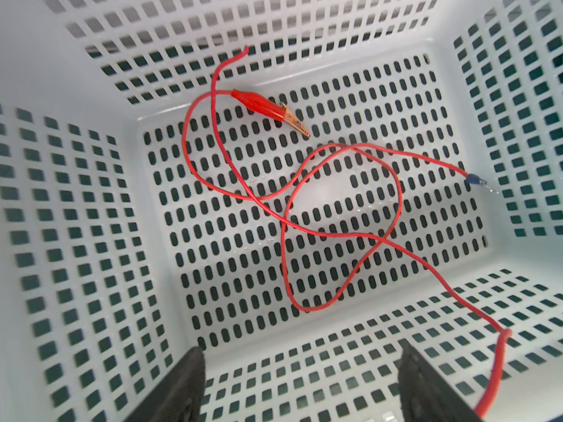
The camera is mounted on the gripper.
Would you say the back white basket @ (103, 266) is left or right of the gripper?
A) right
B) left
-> B) left
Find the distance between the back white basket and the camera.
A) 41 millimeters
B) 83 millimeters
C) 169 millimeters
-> C) 169 millimeters
